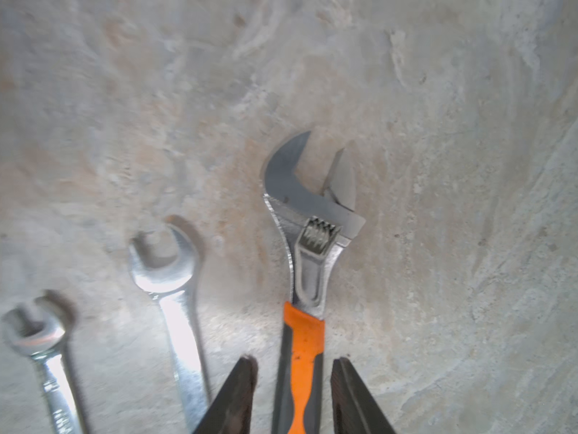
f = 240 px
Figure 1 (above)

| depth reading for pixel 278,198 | 129 mm |
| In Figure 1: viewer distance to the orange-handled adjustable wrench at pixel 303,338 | 132 mm |
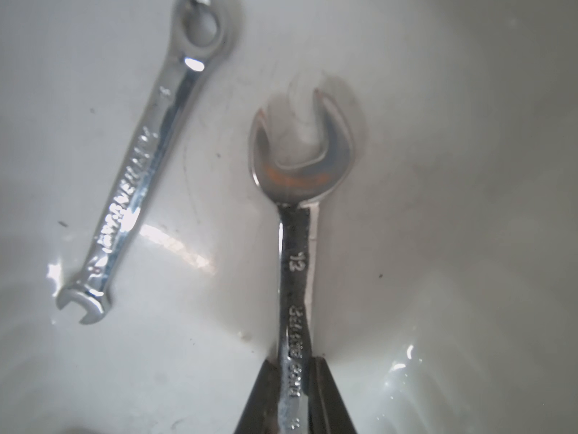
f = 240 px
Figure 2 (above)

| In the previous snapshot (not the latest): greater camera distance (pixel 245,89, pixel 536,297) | pixel 536,297 |
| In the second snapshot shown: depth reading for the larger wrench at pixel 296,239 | 73 mm |
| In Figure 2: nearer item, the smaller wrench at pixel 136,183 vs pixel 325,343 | the smaller wrench at pixel 136,183 |
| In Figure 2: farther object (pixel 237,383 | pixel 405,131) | pixel 237,383 |
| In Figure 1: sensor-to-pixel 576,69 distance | 140 mm |
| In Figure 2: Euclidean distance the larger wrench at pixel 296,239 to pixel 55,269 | 75 mm |
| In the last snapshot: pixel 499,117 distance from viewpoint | 64 mm |
